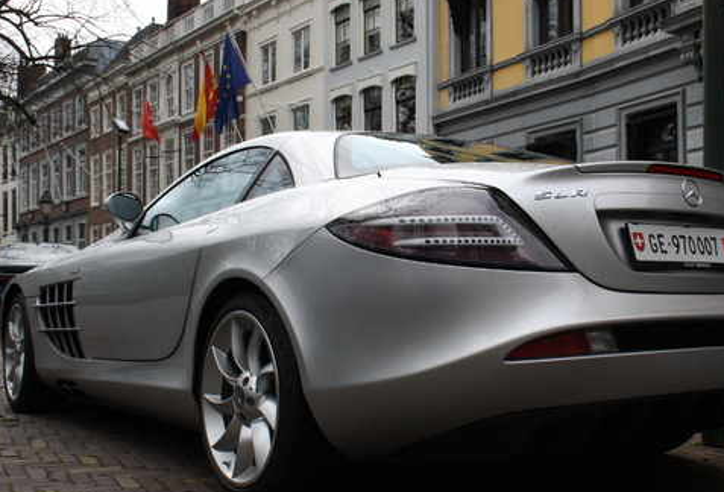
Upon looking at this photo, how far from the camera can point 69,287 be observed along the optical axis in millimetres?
5223

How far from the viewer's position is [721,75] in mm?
5210

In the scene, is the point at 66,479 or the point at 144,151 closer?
the point at 66,479

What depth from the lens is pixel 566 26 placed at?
1999 centimetres

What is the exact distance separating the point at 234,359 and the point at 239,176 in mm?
978

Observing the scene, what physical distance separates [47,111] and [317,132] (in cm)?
5792

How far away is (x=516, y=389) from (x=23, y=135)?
2524 cm

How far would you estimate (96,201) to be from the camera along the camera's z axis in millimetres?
48750

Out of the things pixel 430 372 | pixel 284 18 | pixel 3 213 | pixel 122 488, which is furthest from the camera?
pixel 3 213

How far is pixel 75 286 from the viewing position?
202 inches

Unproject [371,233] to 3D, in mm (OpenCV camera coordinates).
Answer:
(27, -39, 2981)

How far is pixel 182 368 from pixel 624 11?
15910 mm

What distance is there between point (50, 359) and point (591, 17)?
15.8 meters

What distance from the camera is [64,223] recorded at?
5343 centimetres

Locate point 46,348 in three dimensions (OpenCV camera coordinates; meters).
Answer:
(-1.74, 0.57, 5.48)

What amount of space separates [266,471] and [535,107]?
18.1 m

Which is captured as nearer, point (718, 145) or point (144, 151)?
point (718, 145)

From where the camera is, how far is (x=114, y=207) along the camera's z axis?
4959mm

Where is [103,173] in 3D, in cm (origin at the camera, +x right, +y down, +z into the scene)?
(-1261, -352, 4861)

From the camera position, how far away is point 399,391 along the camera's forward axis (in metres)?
2.86

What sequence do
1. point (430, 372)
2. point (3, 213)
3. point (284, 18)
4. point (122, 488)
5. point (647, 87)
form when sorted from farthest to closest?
point (3, 213) > point (284, 18) > point (647, 87) > point (122, 488) > point (430, 372)

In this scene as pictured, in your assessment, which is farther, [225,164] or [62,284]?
[62,284]

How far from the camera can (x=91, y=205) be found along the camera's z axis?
49001mm
